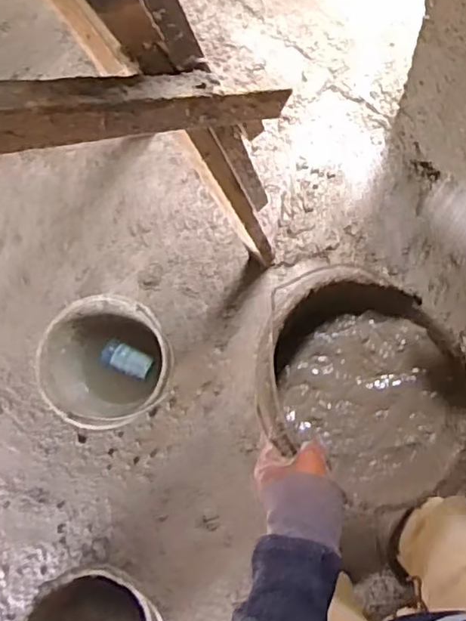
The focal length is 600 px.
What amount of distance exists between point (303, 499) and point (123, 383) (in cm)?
94.8

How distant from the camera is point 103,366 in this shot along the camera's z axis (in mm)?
1365

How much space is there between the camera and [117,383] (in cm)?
139.3

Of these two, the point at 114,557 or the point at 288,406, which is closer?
the point at 288,406

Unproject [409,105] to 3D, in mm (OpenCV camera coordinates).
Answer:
(402, -467, 1283)

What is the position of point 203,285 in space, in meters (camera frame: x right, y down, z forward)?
(-0.058, -0.063, 1.415)

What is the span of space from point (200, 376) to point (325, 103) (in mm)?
721

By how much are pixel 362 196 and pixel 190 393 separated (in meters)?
0.603

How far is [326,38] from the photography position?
145.5 centimetres

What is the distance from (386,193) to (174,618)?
3.345 feet

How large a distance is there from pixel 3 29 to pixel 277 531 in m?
1.282

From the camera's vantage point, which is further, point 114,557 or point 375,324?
point 114,557

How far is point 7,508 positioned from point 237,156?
914 mm

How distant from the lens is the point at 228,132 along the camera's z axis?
2.747ft

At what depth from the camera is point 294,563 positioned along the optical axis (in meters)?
0.472

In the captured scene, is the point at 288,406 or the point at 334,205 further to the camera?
the point at 334,205

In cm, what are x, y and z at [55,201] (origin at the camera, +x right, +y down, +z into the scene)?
(-40.7, -26.7, 150.2)

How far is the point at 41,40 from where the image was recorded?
1.443 meters

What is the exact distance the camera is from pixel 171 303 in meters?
1.432

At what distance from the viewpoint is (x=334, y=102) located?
143.3 cm

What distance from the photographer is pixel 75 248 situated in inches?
58.43
